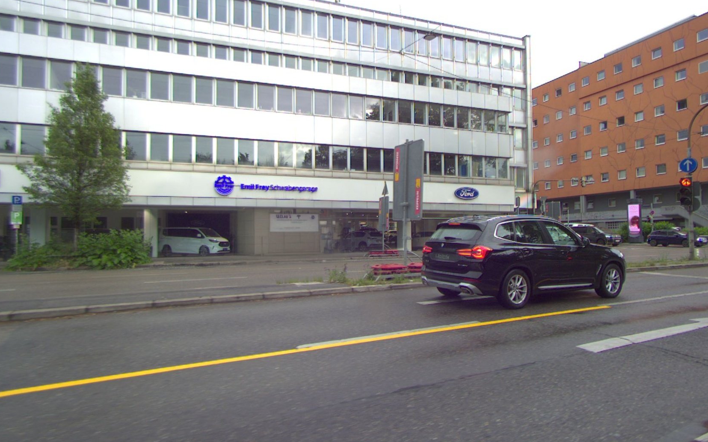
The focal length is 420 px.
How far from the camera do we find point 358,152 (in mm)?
31107

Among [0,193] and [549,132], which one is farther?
[549,132]

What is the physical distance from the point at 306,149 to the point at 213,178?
7401 millimetres

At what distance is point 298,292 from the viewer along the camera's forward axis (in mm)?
8634

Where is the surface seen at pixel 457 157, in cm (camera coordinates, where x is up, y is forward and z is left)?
(484, 3340, -813)

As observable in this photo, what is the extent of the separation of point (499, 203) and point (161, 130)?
2454 cm

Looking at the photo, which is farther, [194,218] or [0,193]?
[194,218]

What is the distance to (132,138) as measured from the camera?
2524cm

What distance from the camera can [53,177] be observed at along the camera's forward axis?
19160mm

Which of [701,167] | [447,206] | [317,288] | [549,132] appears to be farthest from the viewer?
[549,132]

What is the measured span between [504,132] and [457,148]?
447cm

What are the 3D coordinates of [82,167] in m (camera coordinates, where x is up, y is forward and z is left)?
(2.39, 19.31, 12.70)

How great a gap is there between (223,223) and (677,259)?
3387cm

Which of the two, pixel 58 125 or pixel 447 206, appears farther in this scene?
pixel 447 206

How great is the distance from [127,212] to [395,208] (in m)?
26.9

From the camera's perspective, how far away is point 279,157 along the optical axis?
32.6 metres

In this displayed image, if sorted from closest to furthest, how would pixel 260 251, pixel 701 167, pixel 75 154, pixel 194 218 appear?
pixel 75 154 → pixel 260 251 → pixel 194 218 → pixel 701 167

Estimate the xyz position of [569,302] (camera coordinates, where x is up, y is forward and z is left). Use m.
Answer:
(-1.45, 7.97, -4.00)

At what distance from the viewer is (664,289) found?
9.58 meters

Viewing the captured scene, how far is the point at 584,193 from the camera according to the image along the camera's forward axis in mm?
74648

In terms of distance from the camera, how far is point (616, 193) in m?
69.2

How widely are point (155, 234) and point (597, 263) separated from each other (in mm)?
25908

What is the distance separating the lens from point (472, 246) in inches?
288
